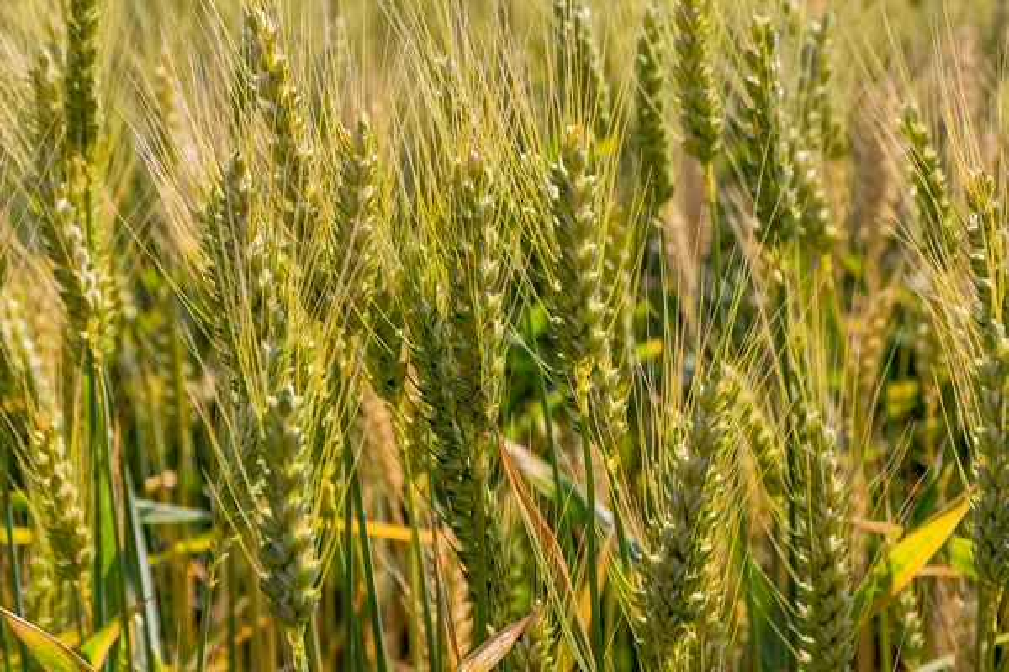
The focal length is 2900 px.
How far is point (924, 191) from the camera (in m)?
1.081
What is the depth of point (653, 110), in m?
1.150
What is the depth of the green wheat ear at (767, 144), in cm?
110.9
